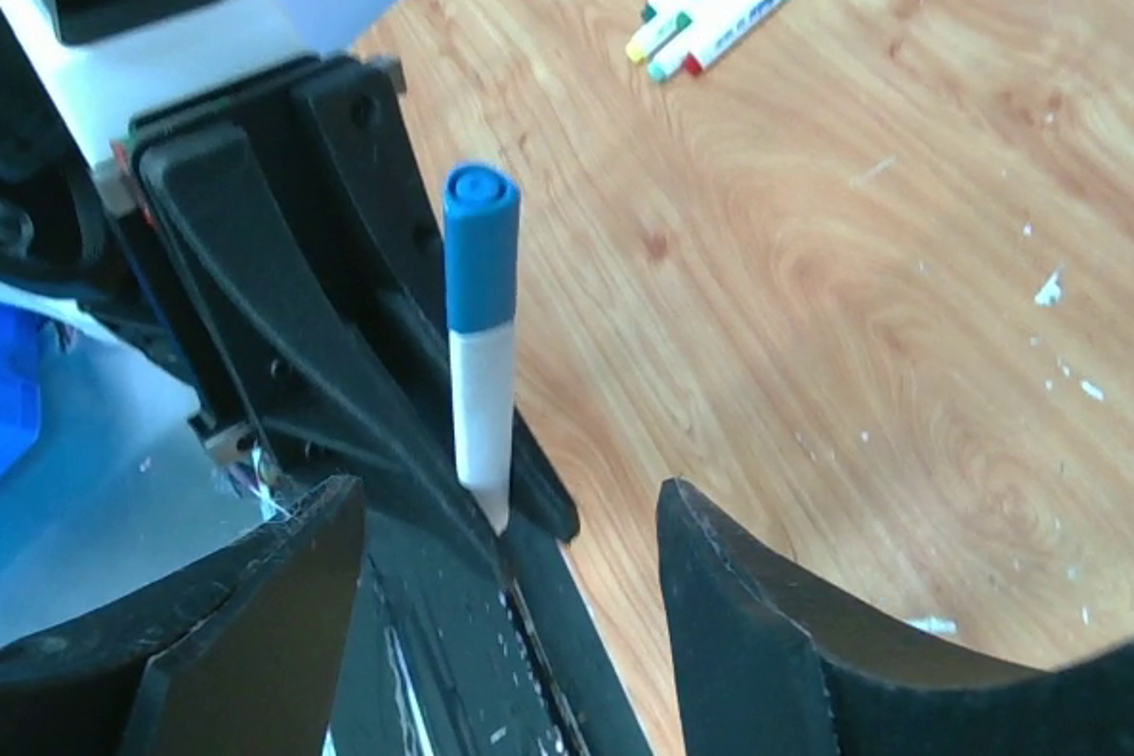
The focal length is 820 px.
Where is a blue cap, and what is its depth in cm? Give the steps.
Position in the image: (480, 189)
Edge pixels: (445, 249), (516, 249)
Size in the image = 516 - 445 = 71 px
Real size ≈ 1.1 cm
Depth = focal length · real size / size in the image = 820 · 1.1 / 71 = 12.7 cm
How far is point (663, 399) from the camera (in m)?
0.380
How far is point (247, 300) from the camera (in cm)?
17.9
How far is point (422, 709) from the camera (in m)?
0.387
